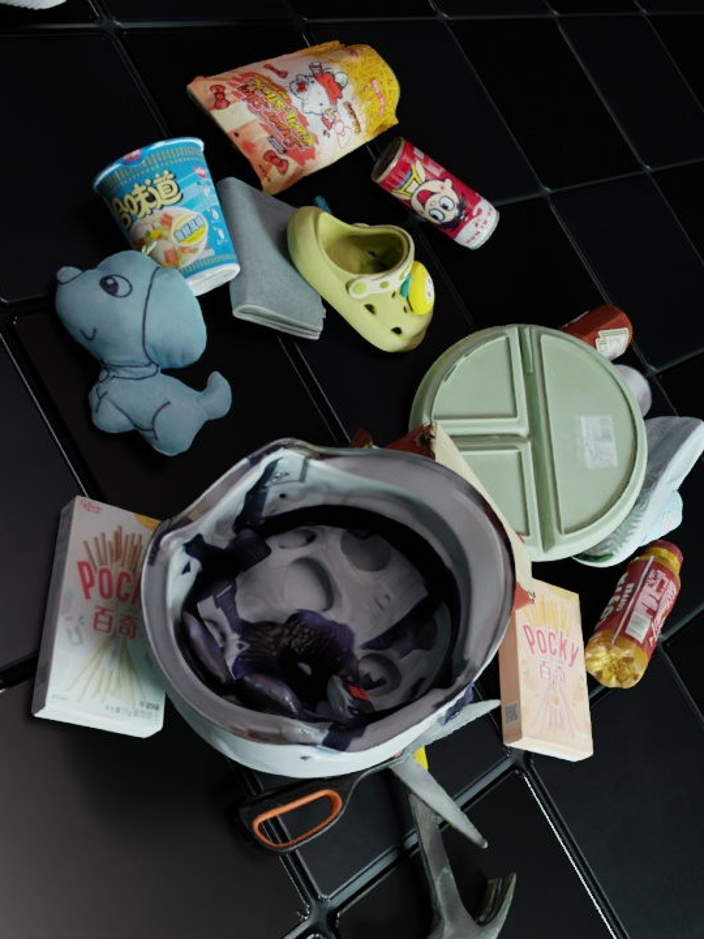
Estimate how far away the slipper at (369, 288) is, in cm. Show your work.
Edges: (296, 209), (425, 335)
Real size across the line of sight ≈ 16.4 cm
Apparent size = √((425 − 296)² + (335 − 209)²) = 180 px
Focal length ≈ 1200 px
Distance from the camera = focal length × real size / apparent size = 1200 × 16.4 / 180 = 109.3 cm
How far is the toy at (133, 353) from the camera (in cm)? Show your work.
Edges: (112, 254), (177, 456)
Real size across the line of sight ≈ 16.3 cm
Apparent size = √((177 − 112)² + (456 − 254)²) = 212 px
Distance from the camera = focal length × real size / apparent size = 1200 × 16.3 / 212 = 92.3 cm
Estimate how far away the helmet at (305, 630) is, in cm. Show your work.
Edges: (141, 609), (513, 609)
Real size across the line of sight ≈ 26.0 cm
Apparent size = 513 − 141 = 372 px
Distance from the camera = focal length × real size / apparent size = 1200 × 26.0 / 372 = 83.9 cm
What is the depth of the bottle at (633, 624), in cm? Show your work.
Edges: (673, 543), (602, 686)
Real size across the line of sight ≈ 15.5 cm
Apparent size = √((673 − 602)² + (686 − 543)²) = 160 px
Distance from the camera = focal length × real size / apparent size = 1200 × 15.5 / 160 = 116.2 cm
